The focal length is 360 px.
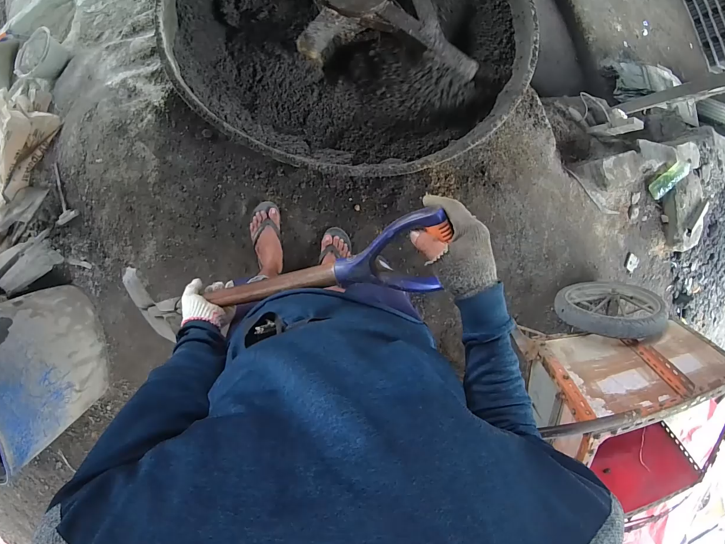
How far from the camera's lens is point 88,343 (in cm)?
109.7

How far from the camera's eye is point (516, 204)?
1347 mm

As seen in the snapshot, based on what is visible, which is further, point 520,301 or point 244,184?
point 520,301

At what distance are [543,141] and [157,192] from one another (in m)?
1.614

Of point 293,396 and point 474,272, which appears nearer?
point 293,396

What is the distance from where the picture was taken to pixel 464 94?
1.255 metres

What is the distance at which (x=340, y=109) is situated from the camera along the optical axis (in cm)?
138.1

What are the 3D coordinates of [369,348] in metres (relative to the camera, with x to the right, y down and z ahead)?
(0.009, 0.078, 0.366)

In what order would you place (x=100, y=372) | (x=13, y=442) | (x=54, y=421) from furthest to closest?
(x=100, y=372), (x=54, y=421), (x=13, y=442)

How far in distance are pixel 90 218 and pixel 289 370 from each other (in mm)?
1520

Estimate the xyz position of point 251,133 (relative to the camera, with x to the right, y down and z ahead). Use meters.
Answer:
(-0.389, -0.501, 1.192)

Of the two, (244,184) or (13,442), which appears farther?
(244,184)

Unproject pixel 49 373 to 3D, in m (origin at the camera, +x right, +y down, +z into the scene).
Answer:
(-1.045, 0.380, 0.859)

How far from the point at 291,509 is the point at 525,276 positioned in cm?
143.9

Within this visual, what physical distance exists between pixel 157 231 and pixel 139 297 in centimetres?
61.9

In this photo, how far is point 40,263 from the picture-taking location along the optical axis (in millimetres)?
1172

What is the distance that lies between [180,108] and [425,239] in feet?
4.090

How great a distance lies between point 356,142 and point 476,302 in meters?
1.131

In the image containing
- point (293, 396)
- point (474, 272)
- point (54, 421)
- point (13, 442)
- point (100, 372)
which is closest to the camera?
point (293, 396)

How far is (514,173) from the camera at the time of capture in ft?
4.373

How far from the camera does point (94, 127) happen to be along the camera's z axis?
3.887 feet

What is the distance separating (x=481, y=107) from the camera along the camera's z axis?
128.6cm

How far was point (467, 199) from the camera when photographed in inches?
52.69
